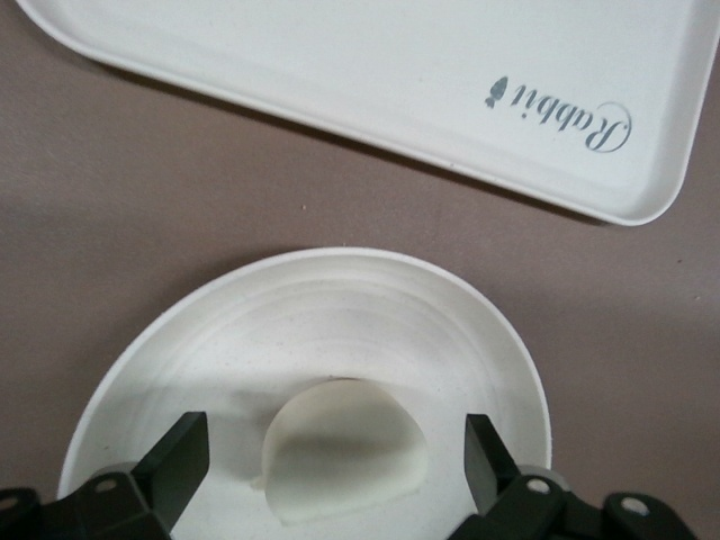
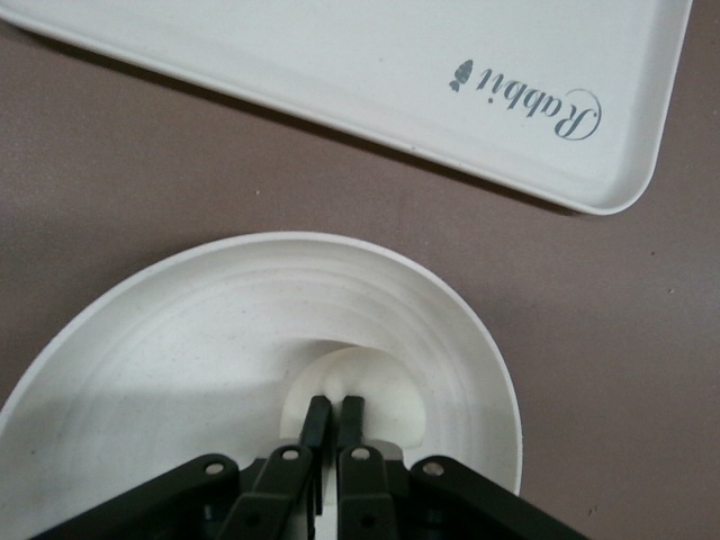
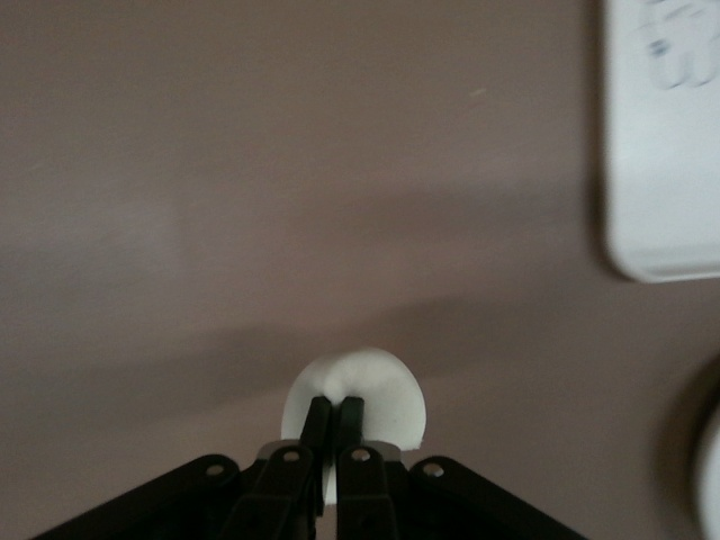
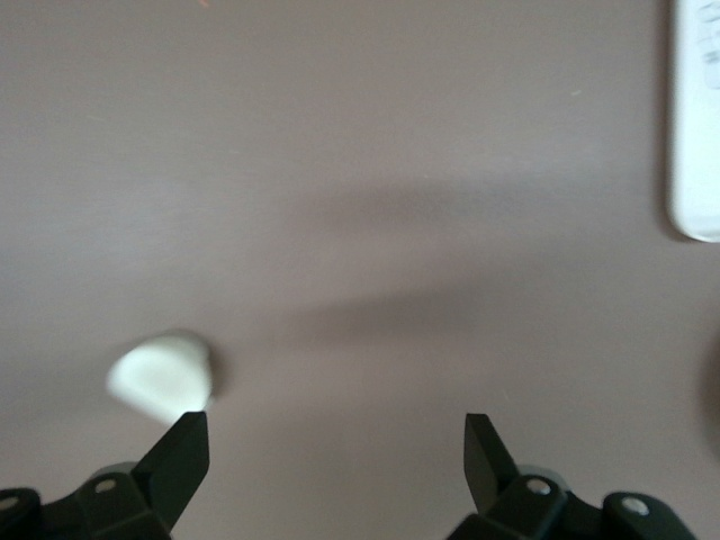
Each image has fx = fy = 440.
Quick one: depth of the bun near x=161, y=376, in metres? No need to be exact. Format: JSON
{"estimate_m": 0.28}
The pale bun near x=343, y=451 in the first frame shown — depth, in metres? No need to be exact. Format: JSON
{"estimate_m": 0.17}
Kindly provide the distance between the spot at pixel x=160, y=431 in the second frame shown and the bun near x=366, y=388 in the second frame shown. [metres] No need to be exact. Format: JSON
{"estimate_m": 0.08}
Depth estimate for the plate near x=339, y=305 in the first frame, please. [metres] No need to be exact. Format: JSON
{"estimate_m": 0.18}
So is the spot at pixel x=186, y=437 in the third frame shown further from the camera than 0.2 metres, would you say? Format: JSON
{"estimate": true}
